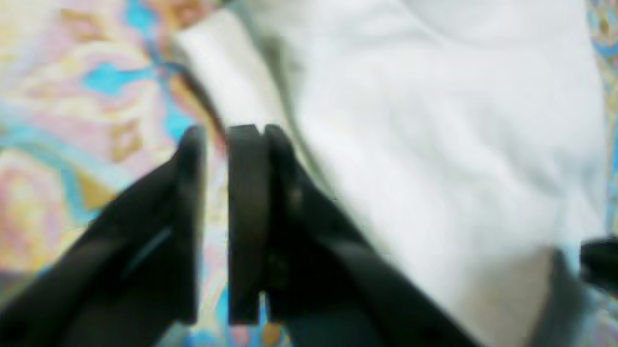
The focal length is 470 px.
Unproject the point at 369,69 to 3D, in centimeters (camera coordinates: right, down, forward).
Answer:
(2.9, -5.3, 24.6)

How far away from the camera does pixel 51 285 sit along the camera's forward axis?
0.064 metres

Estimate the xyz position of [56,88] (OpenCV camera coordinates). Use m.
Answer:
(-0.091, -0.031, 0.156)

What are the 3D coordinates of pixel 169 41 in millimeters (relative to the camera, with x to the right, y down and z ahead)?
(-58, -55, 187)

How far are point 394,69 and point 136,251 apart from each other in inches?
8.09

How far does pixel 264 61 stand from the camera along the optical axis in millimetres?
212

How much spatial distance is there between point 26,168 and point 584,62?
38.0 cm

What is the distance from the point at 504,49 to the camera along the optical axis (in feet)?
1.043

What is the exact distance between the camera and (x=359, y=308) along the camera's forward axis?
0.231ft

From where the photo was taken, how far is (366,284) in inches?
2.86

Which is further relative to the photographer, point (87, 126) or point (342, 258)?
point (87, 126)

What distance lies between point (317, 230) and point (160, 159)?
0.109m

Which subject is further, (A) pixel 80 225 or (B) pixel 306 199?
(A) pixel 80 225

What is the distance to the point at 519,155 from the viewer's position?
303mm

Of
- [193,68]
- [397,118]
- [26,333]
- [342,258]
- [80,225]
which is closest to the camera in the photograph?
[26,333]

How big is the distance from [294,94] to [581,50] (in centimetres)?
26.4

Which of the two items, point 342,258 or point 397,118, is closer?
point 342,258

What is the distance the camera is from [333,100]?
22.8 centimetres

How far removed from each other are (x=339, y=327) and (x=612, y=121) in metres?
0.425

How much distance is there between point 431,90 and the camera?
0.270m

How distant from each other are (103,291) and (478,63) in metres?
0.279

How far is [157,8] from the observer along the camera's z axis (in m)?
0.186

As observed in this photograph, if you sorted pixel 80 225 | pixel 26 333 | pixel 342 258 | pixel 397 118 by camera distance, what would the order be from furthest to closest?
pixel 397 118 → pixel 80 225 → pixel 342 258 → pixel 26 333
